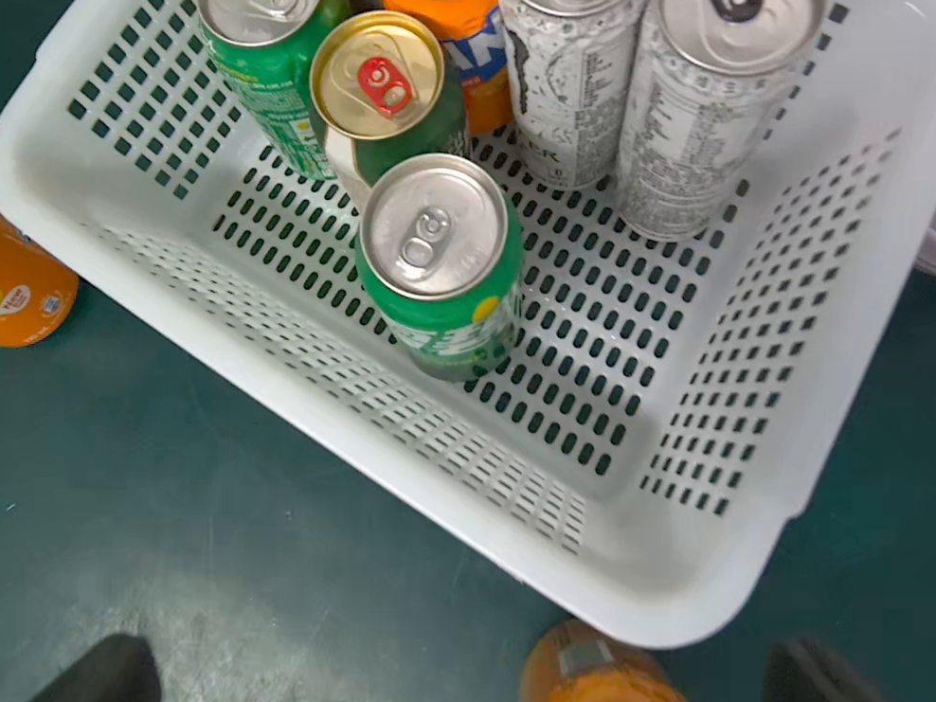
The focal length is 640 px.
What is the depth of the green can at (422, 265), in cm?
23.8
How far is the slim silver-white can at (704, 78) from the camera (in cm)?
21.6
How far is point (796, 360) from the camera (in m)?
0.236
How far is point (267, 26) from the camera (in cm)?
26.4
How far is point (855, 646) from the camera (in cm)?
29.5
